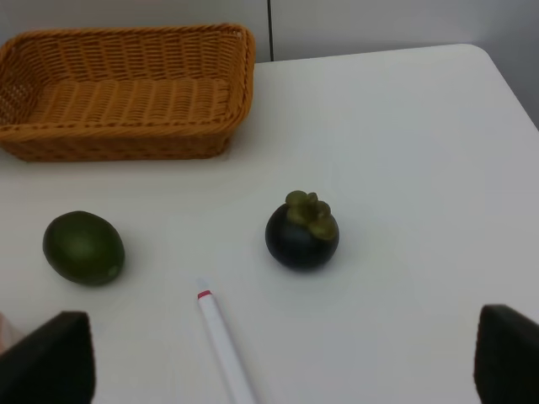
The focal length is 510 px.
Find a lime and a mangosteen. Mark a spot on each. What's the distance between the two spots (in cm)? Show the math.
Lime: pixel (82, 246), depth ≈ 40.6 cm
Mangosteen: pixel (301, 229), depth ≈ 40.3 cm
Gap across the image ≈ 17.5 cm
Depth gap = 40.6 - 40.3 = 0.3 cm
Straight-line distance = √(gap across the image² + depth gap²) = √(17.5² + 0.3²) = 17.5 cm
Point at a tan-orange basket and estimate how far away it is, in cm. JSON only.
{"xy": [160, 93], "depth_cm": 62.0}
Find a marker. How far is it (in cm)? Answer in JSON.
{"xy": [232, 370], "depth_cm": 36.8}
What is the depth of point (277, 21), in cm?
62.8
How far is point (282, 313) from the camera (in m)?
0.412
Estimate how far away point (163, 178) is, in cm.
52.3
